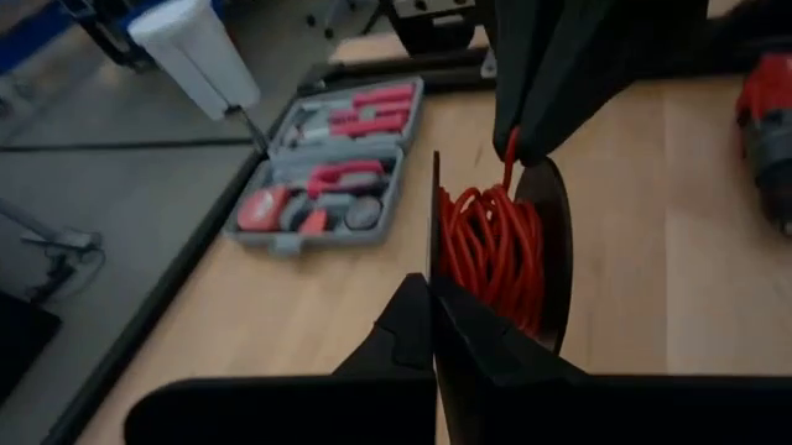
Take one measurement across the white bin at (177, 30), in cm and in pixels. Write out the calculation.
True span ≈ 39.7 cm
Edges: (169, 75), (230, 41)
Span in the image = √((230 − 169)² + (75 − 41)²) = 70 px
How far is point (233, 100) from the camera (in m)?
2.453
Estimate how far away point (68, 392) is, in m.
1.527
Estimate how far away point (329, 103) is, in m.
0.564
